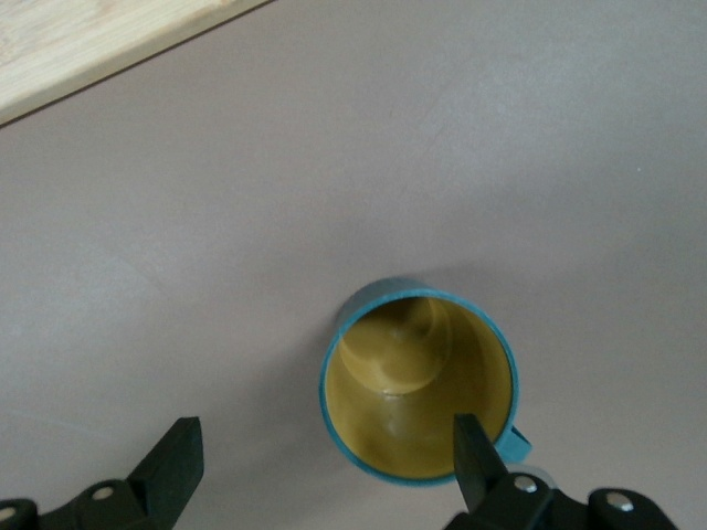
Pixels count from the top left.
The lateral move that lines the hand up with the cup at column 420, row 381 is 5.1 centimeters right.
Counting only the direction the gripper points, the cup at column 420, row 381 is ahead of the jaw tips by 9.6 centimeters.
